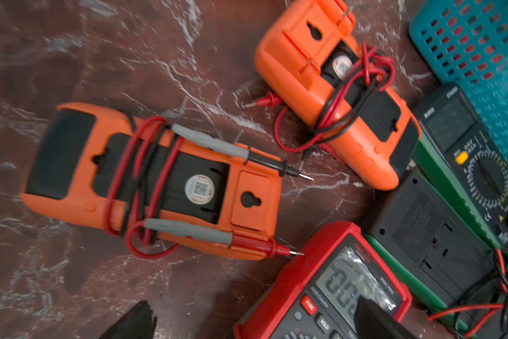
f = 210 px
- For someone opposite the camera, to bring the orange meter at (152, 184) closer to the face-down green meter at (427, 236), should I say move it to your left or right?
- Left.
- If the arm picks up objects in order from the left of the image to the right, which does it grab first, the orange meter at (152, 184) or the face-up green meter at (471, 157)?
- The orange meter.
- If the lit display at (339, 283) and the face-down green meter at (427, 236) got mixed up and traded places, where would the lit display at (339, 283) sit relative to the face-down green meter at (427, 236) afterward, right or left?
- Right.
- Would moving the lit display at (339, 283) leftward in the camera view bring it horizontally closer to the face-up green meter at (471, 157)?
- No.
- With y measured upward from the image's bottom edge, which of the lit display at (339, 283) or the orange meter at (152, 184) comes first when sorting by y descending?
- The orange meter.
